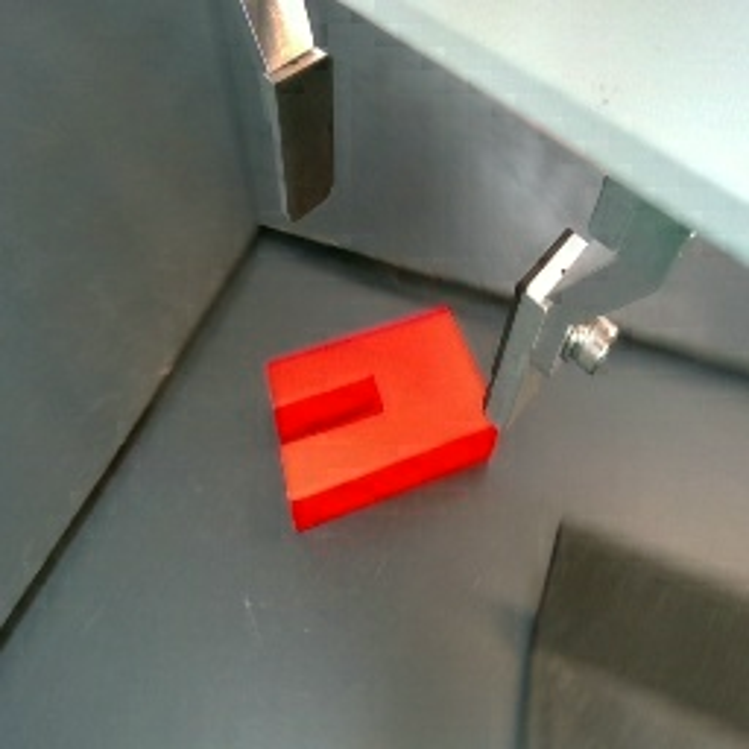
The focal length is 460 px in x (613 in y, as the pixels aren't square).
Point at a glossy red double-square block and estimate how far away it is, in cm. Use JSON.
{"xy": [375, 413], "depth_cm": 23.5}
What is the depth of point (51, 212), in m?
0.224
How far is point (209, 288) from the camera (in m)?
0.280
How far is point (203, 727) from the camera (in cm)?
17.6
